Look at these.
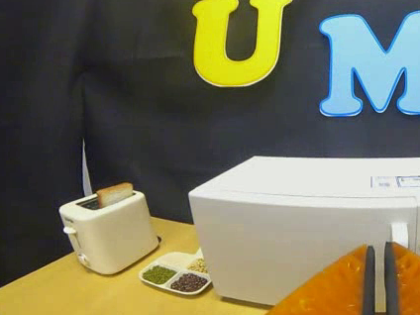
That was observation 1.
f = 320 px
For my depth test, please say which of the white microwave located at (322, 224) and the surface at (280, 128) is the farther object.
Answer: The surface at (280, 128).
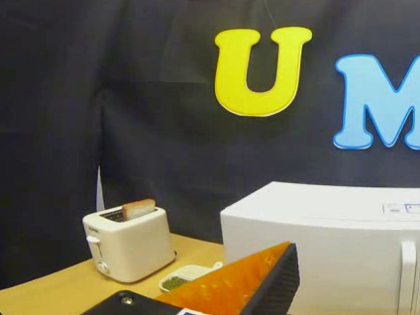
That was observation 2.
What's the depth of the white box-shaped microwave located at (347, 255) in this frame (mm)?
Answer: About 441 mm.
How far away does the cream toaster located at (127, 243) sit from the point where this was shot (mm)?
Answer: About 691 mm.
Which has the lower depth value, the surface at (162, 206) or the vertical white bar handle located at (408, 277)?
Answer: The vertical white bar handle located at (408, 277).
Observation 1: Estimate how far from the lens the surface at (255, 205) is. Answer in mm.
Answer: About 436 mm.
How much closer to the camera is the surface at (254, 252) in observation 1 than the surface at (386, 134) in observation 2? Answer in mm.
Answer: 288 mm.
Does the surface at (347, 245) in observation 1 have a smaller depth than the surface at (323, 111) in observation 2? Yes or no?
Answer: Yes.
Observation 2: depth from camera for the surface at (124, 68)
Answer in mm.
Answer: About 1157 mm.
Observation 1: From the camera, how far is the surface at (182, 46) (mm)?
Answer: About 953 mm.
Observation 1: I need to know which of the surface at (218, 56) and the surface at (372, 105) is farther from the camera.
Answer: The surface at (218, 56).
